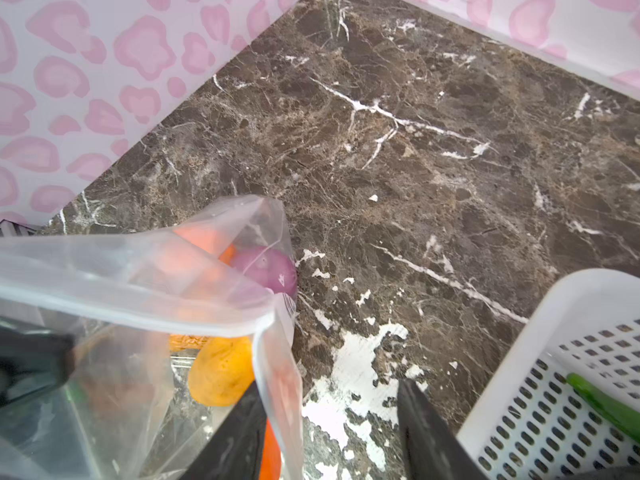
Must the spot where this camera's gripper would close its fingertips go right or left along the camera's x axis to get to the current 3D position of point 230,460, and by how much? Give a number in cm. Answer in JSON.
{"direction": "left", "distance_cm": 2.4}

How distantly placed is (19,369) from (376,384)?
252 mm

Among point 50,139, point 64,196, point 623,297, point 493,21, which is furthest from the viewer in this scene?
point 64,196

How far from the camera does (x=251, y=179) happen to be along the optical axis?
1.264ft

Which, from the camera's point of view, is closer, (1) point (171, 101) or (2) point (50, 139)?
(2) point (50, 139)

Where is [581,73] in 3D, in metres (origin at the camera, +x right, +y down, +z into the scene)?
(0.337, -0.201, 0.334)

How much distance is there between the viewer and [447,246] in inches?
11.60

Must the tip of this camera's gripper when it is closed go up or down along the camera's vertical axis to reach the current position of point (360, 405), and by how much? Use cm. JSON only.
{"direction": "down", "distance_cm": 10.1}

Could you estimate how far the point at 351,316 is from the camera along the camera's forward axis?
0.292 metres

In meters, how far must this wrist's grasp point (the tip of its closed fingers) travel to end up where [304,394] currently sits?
0.208

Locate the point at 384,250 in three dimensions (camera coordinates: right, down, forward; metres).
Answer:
(0.075, 0.012, 0.309)

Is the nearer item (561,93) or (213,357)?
(213,357)

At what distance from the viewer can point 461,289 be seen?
10.92 inches

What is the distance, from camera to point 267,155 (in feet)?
1.293

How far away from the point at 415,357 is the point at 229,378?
176mm

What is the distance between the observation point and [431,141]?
1.128 feet

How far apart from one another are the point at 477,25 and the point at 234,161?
41.1 centimetres

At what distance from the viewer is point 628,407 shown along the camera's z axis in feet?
0.678

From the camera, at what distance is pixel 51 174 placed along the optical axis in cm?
46.7

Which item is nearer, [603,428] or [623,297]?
[623,297]

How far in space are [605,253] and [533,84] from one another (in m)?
0.218

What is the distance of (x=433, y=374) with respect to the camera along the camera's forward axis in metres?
0.257

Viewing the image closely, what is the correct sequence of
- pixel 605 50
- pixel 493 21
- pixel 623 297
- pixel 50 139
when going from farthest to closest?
pixel 50 139, pixel 493 21, pixel 605 50, pixel 623 297

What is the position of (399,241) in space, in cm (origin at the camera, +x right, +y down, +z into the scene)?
(9.2, 0.2, 30.9)

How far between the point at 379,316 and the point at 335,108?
0.930 ft

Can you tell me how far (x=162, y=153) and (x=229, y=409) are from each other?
370mm

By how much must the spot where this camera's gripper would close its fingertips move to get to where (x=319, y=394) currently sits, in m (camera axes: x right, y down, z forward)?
(-0.003, 0.096, 0.180)
